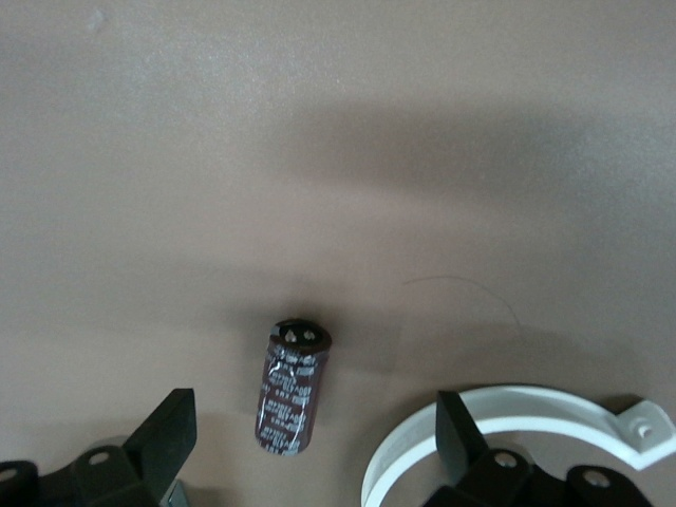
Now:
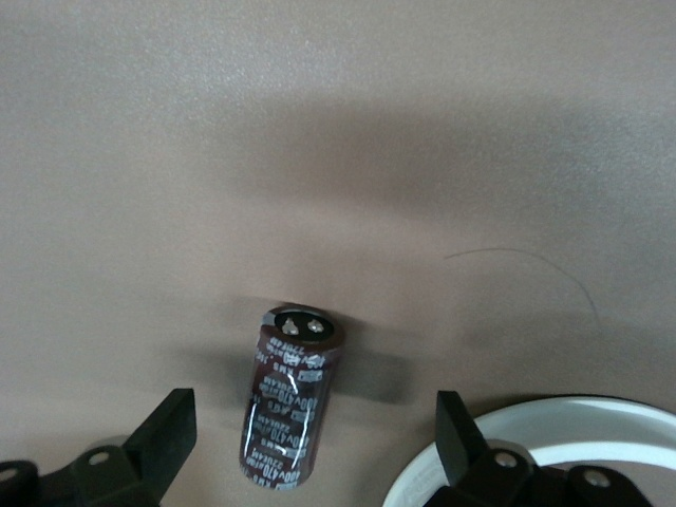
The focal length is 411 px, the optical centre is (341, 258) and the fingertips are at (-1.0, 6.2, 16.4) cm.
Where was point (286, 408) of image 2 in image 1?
[288, 395]
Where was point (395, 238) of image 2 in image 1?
[366, 269]
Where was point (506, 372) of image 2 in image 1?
[454, 367]
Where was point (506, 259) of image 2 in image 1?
[449, 284]
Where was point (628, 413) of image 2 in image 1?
[547, 397]
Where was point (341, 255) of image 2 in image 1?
[327, 282]
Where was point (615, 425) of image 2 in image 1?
[536, 405]
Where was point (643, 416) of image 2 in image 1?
[558, 399]
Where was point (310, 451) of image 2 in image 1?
[307, 426]
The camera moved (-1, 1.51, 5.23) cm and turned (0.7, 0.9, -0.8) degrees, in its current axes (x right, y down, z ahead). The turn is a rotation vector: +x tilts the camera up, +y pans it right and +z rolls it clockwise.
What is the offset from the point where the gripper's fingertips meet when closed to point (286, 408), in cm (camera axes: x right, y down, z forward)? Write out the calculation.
Match in image 1: (288, 395)
Lens distortion: small
Corrected for the turn = (288, 395) rotated by (-0.7, -0.9, 0.8) degrees = (279, 400)
Shift in y = 400 - 408 = -8 px, too small to triangulate
Depth by eye ~ 13.7 cm
Right of the camera = (x - centre x) * depth / focal length = (286 - 341) * 13.7 / 411 = -1.8 cm
Down from the camera = (y - centre y) * depth / focal length = (408 - 258) * 13.7 / 411 = 5.0 cm
Offset = (right, down, depth) - fingertips = (-1.8, 5.0, 13.7) - (-1.0, 6.2, 16.4) = (-0.8, -1.2, -2.7) cm
Between the fingers? maybe
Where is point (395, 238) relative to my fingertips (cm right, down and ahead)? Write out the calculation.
Match in image 1: (366, 269)
Lens distortion: small
Corrected for the turn = (366, 269) rotated by (-0.7, -0.9, 0.8) degrees = (359, 274)
Shift in x = 359 - 395 = -36 px
Pixels from centre = 359 - 341 = 18 px
Depth = (focal length * move right - pixels from centre * move ahead) / shift = (411 * (-1) - 18 * 5.23) / (-36) = (-411 - 94.14) / (-36) = -505.14 / (-36) = 14.0 cm
Right of the camera = (x - centre x) * depth / focal length = (395 - 341) * 14.0 / 411 = 1.8 cm
Down from the camera = (y - centre y) * depth / focal length = (238 - 258) * 14.0 / 411 = -0.7 cm
Offset = (right, down, depth) - fingertips = (1.8, -0.7, 14.0) - (-1.0, 6.2, 16.4) = (2.8, -6.9, -2.4) cm
Between the fingers? no
